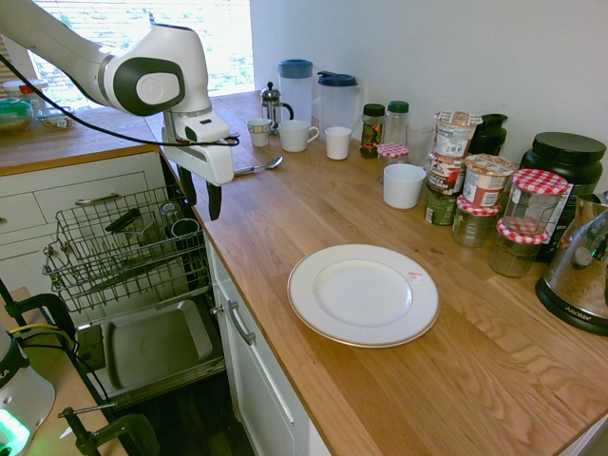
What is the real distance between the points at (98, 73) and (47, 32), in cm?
7.9
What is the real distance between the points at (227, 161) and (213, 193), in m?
0.08
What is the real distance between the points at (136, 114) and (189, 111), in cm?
9.4
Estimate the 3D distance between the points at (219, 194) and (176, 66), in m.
0.24
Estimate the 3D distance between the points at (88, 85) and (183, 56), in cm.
15.6
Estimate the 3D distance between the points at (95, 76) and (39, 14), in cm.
9.6
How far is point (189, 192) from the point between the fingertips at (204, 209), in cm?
5.0
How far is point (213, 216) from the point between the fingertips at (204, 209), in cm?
5.0
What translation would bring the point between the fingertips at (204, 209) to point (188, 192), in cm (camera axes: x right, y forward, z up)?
-3.5, 0.2, 3.7
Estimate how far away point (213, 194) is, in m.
0.70
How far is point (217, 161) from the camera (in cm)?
63.6
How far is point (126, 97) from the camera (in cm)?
53.3
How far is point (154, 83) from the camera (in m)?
0.54
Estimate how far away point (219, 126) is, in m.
0.64
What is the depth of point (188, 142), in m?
0.67
